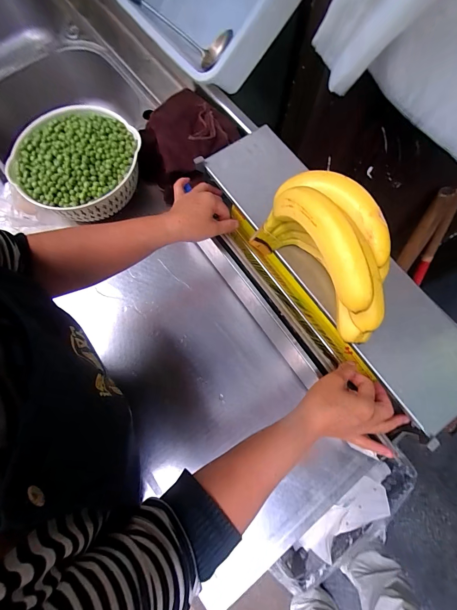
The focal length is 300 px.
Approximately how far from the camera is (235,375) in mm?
528

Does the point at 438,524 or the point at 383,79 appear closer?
the point at 383,79

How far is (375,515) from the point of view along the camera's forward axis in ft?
2.856

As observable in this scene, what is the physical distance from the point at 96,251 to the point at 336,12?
40.0cm

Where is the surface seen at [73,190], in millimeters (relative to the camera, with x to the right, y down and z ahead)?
(-279, -205, 533)

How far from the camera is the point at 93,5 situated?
899 millimetres

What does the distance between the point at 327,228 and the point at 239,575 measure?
52.1 centimetres

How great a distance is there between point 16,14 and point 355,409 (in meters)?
1.475

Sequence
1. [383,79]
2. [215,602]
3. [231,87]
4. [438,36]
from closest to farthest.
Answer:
[438,36] < [383,79] < [215,602] < [231,87]

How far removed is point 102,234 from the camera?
37.7cm

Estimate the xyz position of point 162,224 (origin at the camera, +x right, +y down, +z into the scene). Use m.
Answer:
(-0.088, -0.108, 0.398)

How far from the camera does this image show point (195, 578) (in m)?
0.262

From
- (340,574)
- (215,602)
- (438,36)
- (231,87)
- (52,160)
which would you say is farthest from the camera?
(340,574)

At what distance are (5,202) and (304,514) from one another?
2.710 ft

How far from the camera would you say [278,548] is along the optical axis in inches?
18.24

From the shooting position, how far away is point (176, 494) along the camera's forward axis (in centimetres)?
30.7

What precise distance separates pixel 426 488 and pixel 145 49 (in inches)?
70.64

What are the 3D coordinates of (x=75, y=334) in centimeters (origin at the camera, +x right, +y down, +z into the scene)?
(-15.7, 3.0, 30.5)

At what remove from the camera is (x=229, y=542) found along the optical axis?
0.932 feet

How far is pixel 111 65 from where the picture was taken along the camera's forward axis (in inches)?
32.00

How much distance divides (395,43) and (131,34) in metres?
0.824

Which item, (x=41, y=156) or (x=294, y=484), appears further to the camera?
(x=41, y=156)
